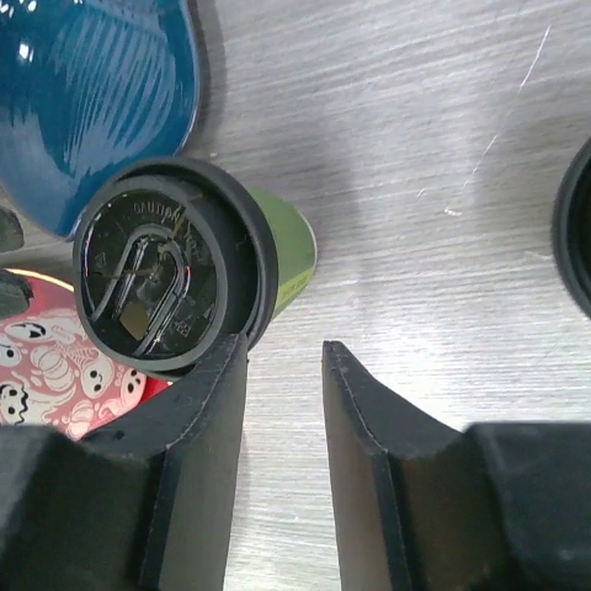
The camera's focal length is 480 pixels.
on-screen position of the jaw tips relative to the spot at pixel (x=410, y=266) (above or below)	Below
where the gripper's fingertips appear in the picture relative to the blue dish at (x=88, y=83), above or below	Below
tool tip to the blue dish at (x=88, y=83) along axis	21 cm
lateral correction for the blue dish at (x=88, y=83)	Left
